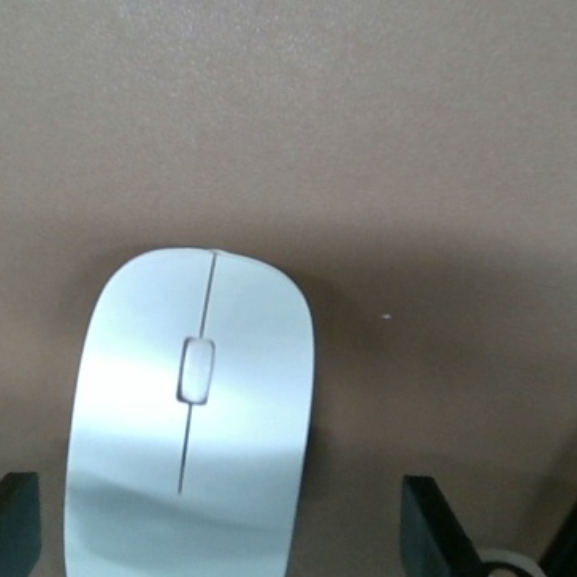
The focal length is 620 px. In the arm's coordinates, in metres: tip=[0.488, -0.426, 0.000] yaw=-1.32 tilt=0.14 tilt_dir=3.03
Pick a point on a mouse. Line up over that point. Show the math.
Mouse: at (189, 435)
Spot straight below the gripper: (221, 489)
Offset right in the picture ≈ -0.005 m
Offset up in the picture ≈ 0.023 m
Picture right, in the arm's axes = (cos(yaw), sin(yaw)) = (cos(-1.32), sin(-1.32)) = (0.248, -0.969)
Picture up, in the arm's axes = (-sin(yaw), cos(yaw)) = (0.969, 0.248)
Move = offset right * picture right + offset up * picture up = -0.005 * (0.248, -0.969) + 0.023 * (0.969, 0.248) = (0.021, 0.011) m
New position = tip + move = (0.488, -0.426) + (0.021, 0.011) = (0.509, -0.415) m
Distance to move = sqrt(0.021^2 + 0.011^2) = 0.024 m
Lined up before moving (within 0.02 m)? 0.024 >= 0.02, so no
